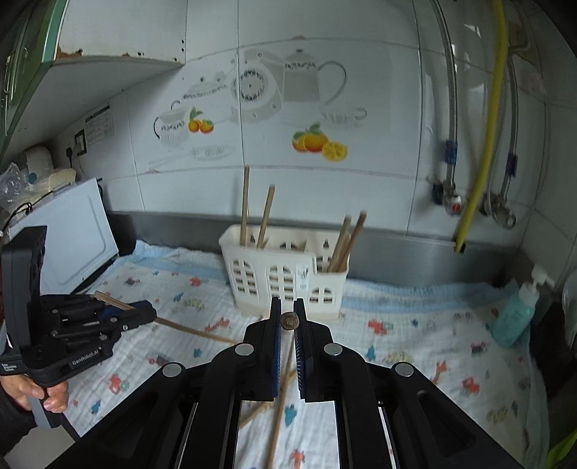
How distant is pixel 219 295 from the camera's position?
0.435 m

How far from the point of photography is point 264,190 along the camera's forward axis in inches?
18.11

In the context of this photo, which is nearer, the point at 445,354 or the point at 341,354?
the point at 341,354

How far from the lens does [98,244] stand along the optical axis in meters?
0.491

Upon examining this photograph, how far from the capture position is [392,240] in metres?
0.410

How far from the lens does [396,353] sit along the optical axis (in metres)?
0.301

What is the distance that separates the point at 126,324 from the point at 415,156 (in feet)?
1.560

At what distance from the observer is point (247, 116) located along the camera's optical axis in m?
0.395

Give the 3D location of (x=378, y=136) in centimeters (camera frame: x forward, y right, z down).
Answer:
(35.7, 15.7, -17.1)

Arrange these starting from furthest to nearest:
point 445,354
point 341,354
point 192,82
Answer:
point 192,82, point 445,354, point 341,354

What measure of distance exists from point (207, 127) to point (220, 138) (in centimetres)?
4.0

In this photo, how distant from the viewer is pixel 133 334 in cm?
33.1

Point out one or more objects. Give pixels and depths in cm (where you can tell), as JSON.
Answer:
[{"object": "cream utensil holder", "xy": [284, 277], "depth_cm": 33.7}, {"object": "teal soap bottle", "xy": [514, 311]}, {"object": "white board", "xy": [77, 235]}]

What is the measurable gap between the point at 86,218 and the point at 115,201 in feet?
0.507

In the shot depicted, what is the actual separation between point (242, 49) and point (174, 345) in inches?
21.46

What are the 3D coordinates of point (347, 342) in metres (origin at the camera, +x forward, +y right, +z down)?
(0.333, 0.094, 0.171)

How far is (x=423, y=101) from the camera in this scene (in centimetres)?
30.3

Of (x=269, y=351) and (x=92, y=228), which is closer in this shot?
(x=269, y=351)
